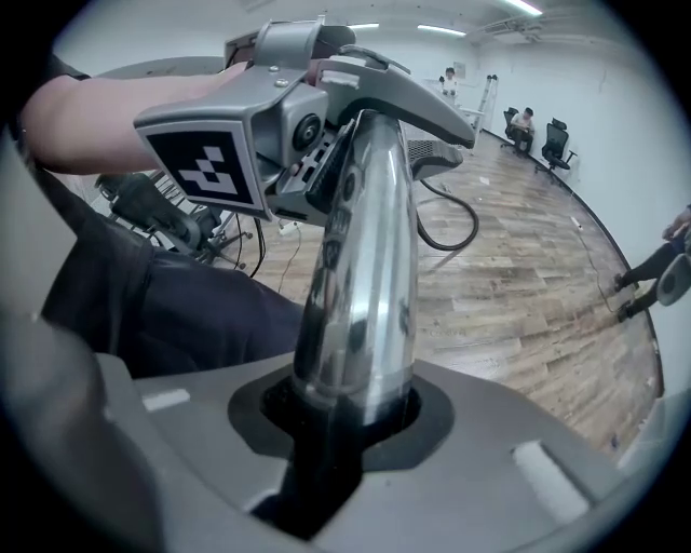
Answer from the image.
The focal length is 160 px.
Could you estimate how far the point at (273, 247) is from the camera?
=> 1.35 meters
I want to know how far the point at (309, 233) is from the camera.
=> 1.38 meters
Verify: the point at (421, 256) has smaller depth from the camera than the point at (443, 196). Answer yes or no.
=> yes
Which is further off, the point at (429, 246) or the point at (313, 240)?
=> the point at (313, 240)
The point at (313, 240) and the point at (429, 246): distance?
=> 0.90 meters
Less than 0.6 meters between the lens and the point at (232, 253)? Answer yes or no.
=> no
